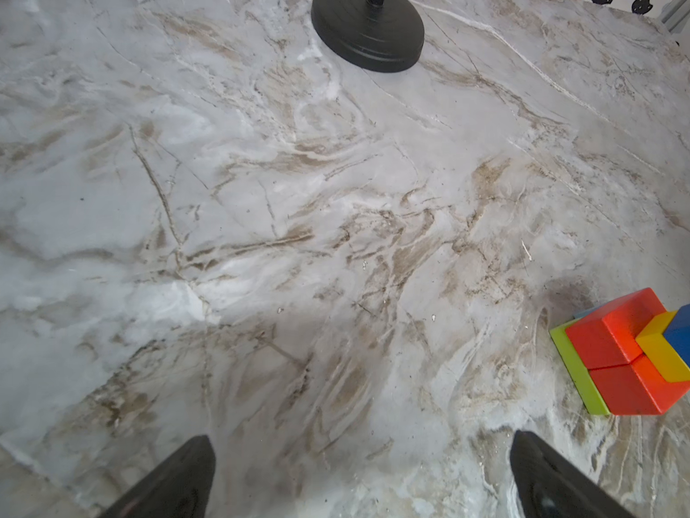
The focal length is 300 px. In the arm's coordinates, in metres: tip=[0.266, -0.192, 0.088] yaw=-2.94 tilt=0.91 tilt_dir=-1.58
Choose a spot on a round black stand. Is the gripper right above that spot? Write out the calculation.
Round black stand: pixel (368, 32)
Going straight down, the gripper lands at: (322, 444)
Error right in the image ≈ 0.023 m
Error up in the image ≈ 0.320 m
Image right, in the arm's axes = (cos(yaw), sin(yaw)) = (cos(-2.94), sin(-2.94)) = (-0.980, -0.200)
Image up, in the arm's axes = (-sin(yaw), cos(yaw)) = (0.200, -0.980)
Move = error right · image right + error up · image up = 0.023 · (-0.980, -0.200) + 0.320 · (0.200, -0.980) = (0.041, -0.318) m
Goal = tip + move = (0.266, -0.192) + (0.041, -0.318) = (0.307, -0.510) m
Distance to move = √(0.041² + (-0.318)²) = 0.321 m
Lined up (within 0.02 m)? 0.321 ≥ 0.02, so no
